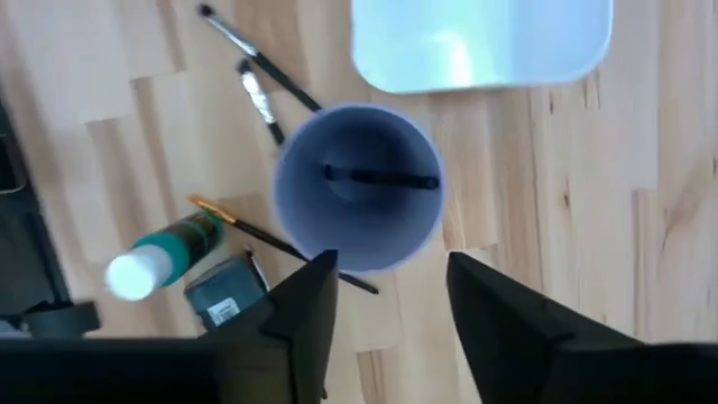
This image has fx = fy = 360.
Query: Estimate depth: the surface at <60, 140>. No need to be exact. Write numbers in words.
Result: Twenty-eight centimetres
Query: Give me the depth of the brush seen at <381, 177>. No need to be exact. Write numbers in words.
Result: Twenty-six centimetres
Query: Could you estimate how far the surface at <269, 319> is from the camera? No need to be exact. Write numbers in words.
Result: Six centimetres
